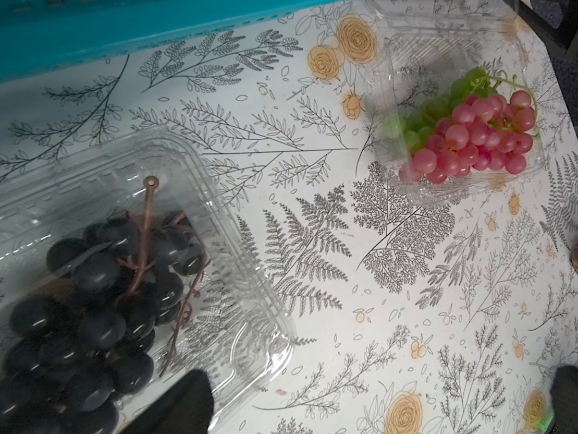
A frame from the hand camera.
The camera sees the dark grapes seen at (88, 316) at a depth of 19.5 centimeters.
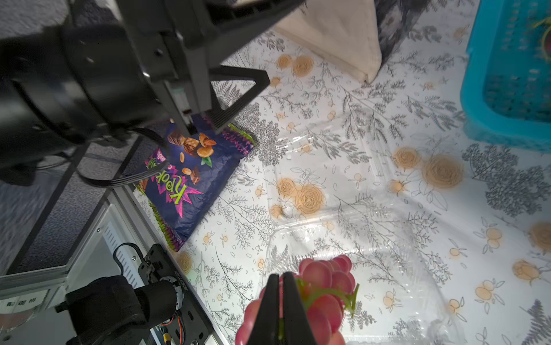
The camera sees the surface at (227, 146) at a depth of 33.9 centimeters.
